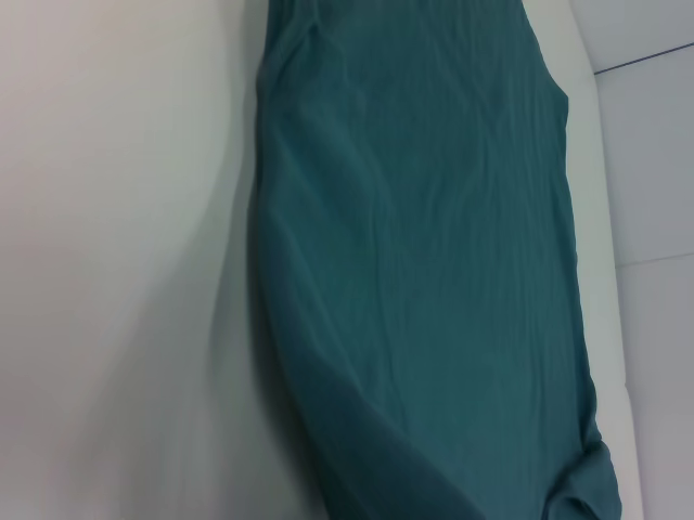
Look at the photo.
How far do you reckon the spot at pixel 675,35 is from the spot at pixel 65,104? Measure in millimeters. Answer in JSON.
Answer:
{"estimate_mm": 1155}
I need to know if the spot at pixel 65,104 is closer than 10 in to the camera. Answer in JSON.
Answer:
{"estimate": true}
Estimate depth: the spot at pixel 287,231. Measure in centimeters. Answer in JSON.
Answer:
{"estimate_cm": 23.3}
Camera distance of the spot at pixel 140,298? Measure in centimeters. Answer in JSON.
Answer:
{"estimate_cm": 18.0}
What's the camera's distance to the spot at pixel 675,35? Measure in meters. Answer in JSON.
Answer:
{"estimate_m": 1.087}
